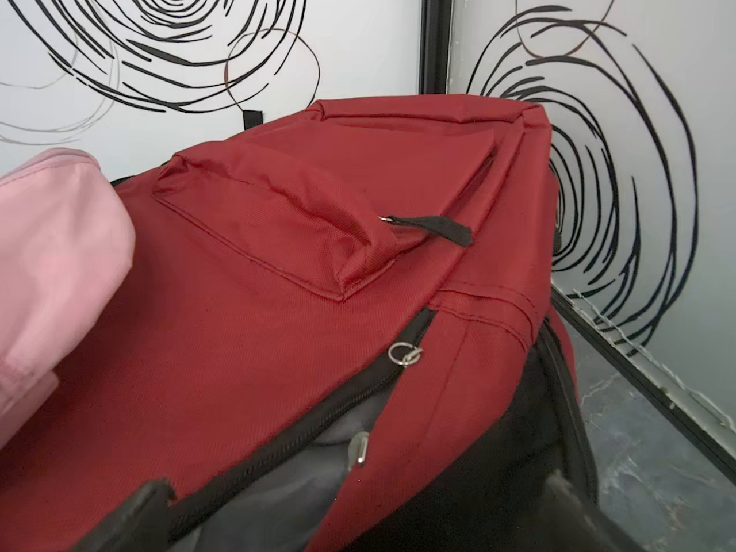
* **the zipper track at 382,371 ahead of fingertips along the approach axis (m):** 0.06
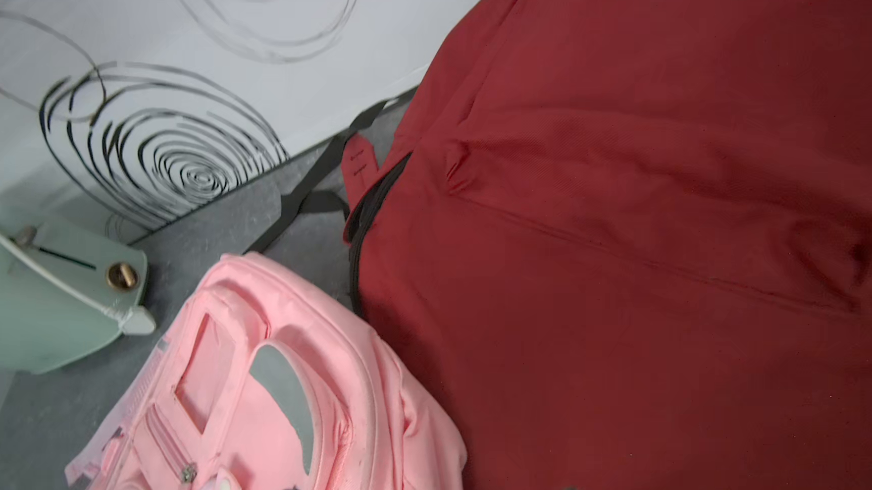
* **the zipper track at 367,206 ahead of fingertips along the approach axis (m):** 0.24
